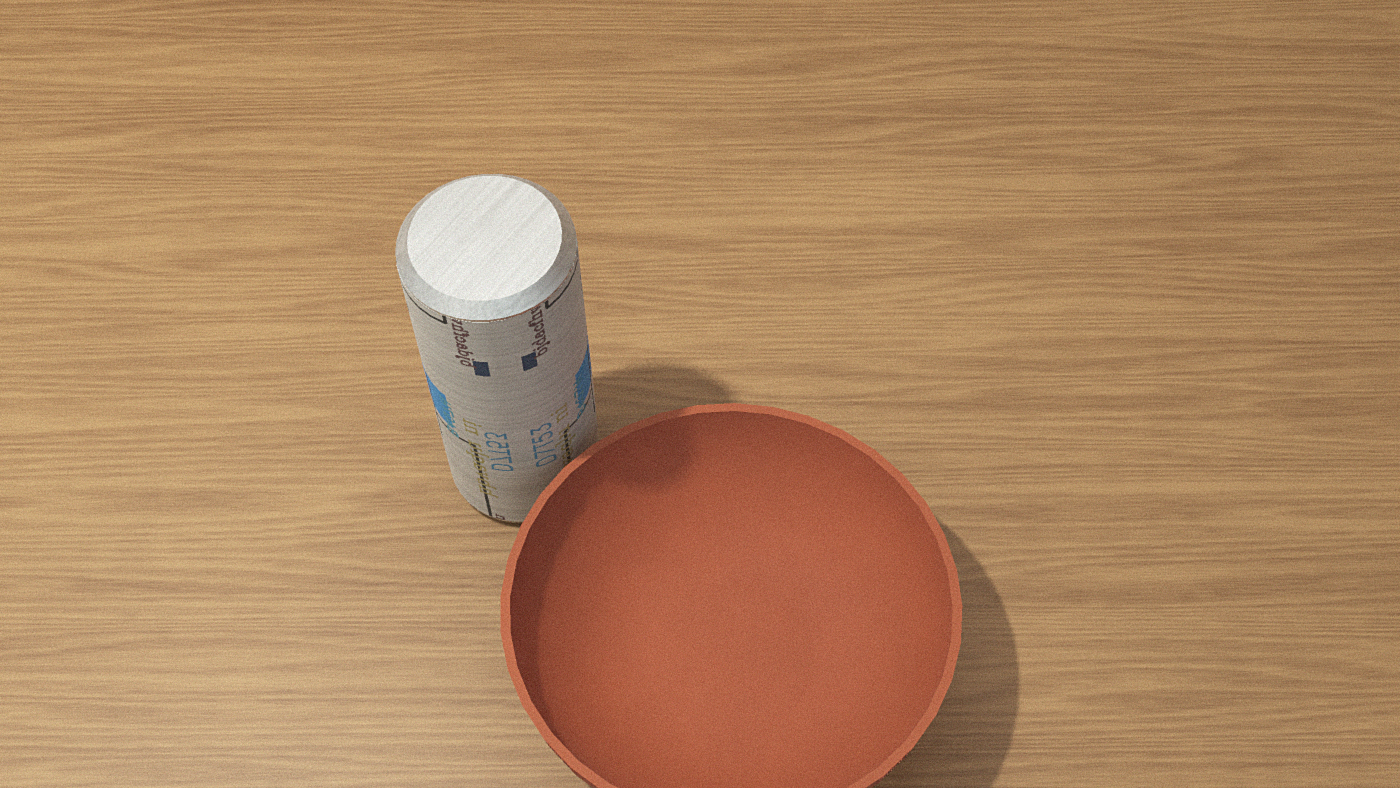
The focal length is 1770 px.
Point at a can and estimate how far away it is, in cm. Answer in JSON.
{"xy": [500, 335], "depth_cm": 51.0}
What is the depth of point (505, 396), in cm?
53.9
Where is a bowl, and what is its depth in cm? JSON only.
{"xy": [731, 606], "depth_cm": 59.3}
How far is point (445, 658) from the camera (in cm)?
58.9
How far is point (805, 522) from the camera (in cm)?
59.9
